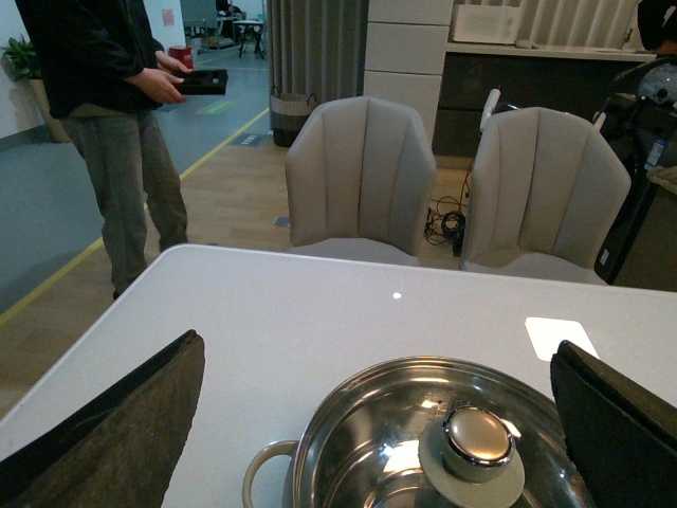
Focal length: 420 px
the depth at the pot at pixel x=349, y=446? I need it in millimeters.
about 361 mm

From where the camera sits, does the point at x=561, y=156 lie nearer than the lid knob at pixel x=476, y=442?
no

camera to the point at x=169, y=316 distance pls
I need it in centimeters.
about 66.8 cm

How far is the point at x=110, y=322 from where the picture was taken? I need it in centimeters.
about 65.4 cm

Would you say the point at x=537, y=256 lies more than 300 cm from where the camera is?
no

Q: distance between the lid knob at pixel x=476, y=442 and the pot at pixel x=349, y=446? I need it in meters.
about 0.131 m

